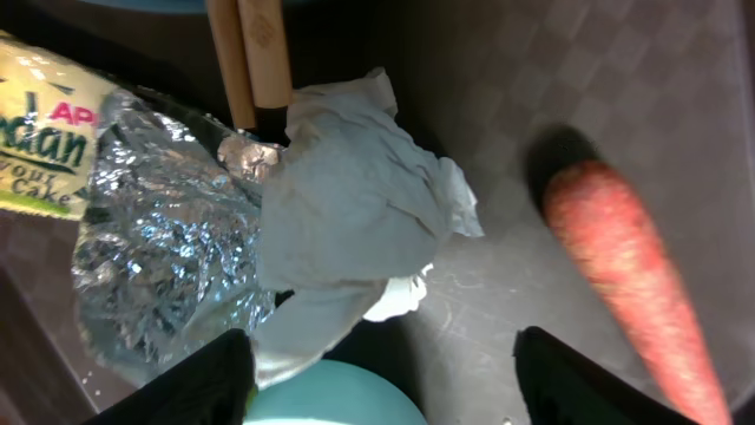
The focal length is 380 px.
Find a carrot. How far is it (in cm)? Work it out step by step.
Pixel: (602, 224)
Endpoints: (616, 317), (678, 274)
Apparent size = sqrt((678 - 616)^2 + (317 - 274)^2) = 75 px
Real size: about 2.4 cm
Depth = focal length * real size / apparent size = 380 * 2.4 / 75 = 12.2 cm
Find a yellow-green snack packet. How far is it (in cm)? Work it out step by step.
Pixel: (53, 93)
Endpoints: (19, 211), (58, 56)
Apparent size = sqrt((58 - 19)^2 + (211 - 56)^2) = 160 px
Real size: about 5.0 cm
Depth = focal length * real size / apparent size = 380 * 5.0 / 160 = 11.9 cm
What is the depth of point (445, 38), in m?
0.13
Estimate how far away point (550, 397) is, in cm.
8.0
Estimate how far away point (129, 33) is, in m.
0.12
